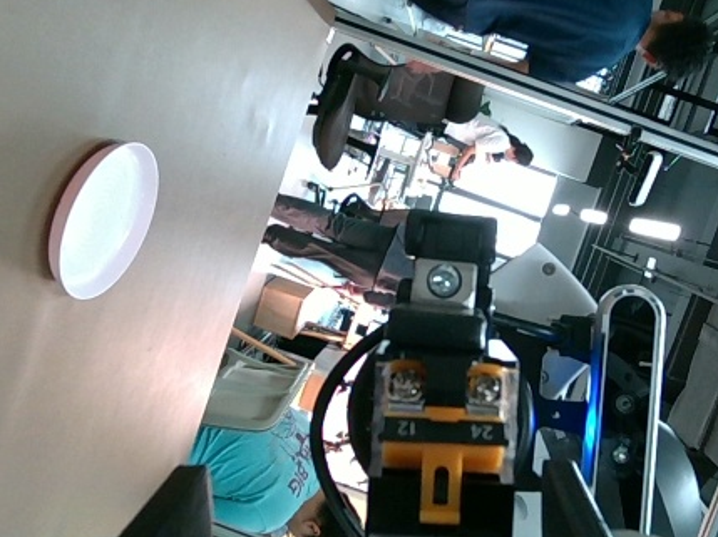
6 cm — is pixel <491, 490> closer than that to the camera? No
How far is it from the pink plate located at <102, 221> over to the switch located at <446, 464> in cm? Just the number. 67.6
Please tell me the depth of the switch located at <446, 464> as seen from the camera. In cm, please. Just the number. 13.8
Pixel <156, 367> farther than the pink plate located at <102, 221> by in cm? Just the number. 34.0
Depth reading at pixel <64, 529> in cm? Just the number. 96.9
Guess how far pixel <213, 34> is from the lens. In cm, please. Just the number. 83.1
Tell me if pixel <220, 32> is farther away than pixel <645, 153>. No
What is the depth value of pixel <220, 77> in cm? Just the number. 90.2
